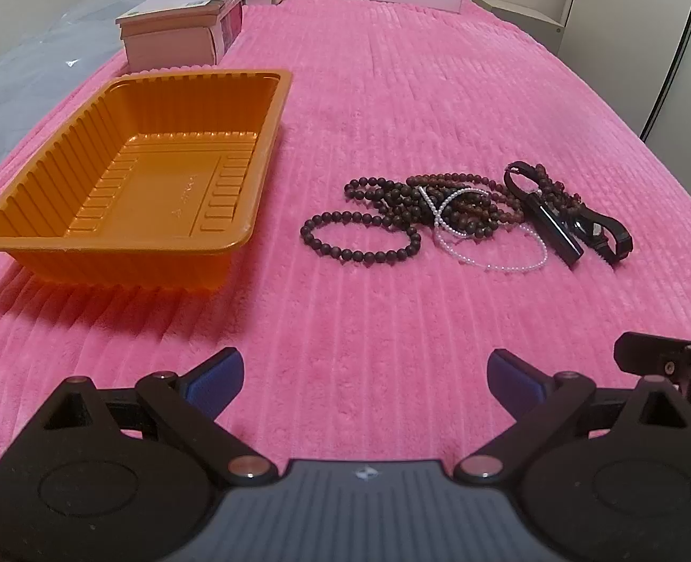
Query: Is the pink-and-white box seen at 179,33 nearer to the point the photo was taken from than the empty orange plastic tray seen at 243,234?
A: No
B: Yes
Result: A
Query: Can you estimate how far the empty orange plastic tray seen at 243,234 is from the pink cover seen at 430,79?
A: 0.467 m
B: 0.904 m
C: 0.241 m
Result: A
Query: Estimate depth: the pink cover seen at 430,79.
A: 0.905 m
B: 0.307 m
C: 0.527 m
Result: C
Query: Could you estimate how far the spot at 206,317 is from the camera?
A: 0.239 m
B: 0.417 m
C: 0.079 m
D: 0.137 m
Result: A
Query: Work out how far the spot at 130,45 is from the camera's viewpoint.
A: 0.217 m
B: 0.462 m
C: 0.149 m
D: 0.317 m
Result: B
